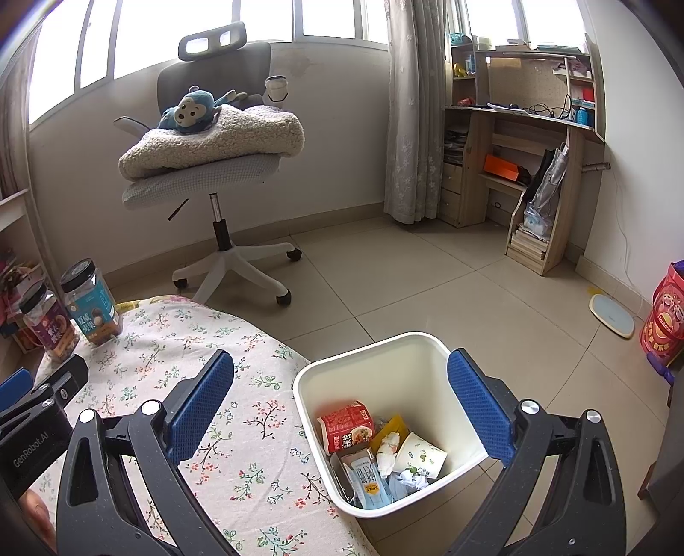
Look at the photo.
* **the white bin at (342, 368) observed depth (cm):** 36.2
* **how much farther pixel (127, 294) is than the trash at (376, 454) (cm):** 62.4
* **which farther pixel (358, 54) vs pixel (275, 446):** pixel (358, 54)
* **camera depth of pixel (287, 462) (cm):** 23.1
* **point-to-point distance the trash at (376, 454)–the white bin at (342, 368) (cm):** 17.1
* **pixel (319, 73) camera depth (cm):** 104.6
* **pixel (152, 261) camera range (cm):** 112.8
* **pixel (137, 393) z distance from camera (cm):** 28.8
